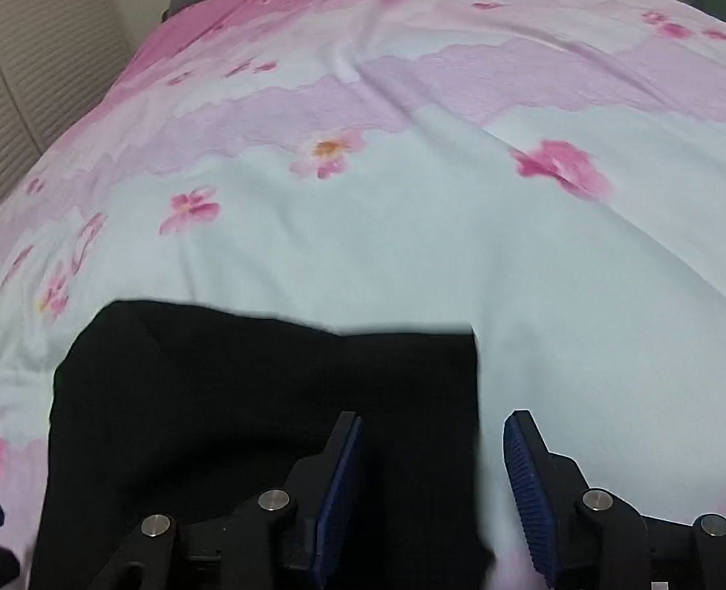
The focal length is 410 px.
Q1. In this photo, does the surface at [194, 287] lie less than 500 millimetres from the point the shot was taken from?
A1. yes

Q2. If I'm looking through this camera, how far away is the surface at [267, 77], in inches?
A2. 16.8 inches from the camera.

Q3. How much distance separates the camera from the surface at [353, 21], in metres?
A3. About 0.531 metres from the camera.

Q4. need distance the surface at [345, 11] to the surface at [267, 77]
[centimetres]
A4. It comes to 30.8 centimetres.

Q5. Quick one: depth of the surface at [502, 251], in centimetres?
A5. About 18.9 centimetres from the camera.

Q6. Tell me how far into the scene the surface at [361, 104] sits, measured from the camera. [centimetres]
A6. About 33.5 centimetres.

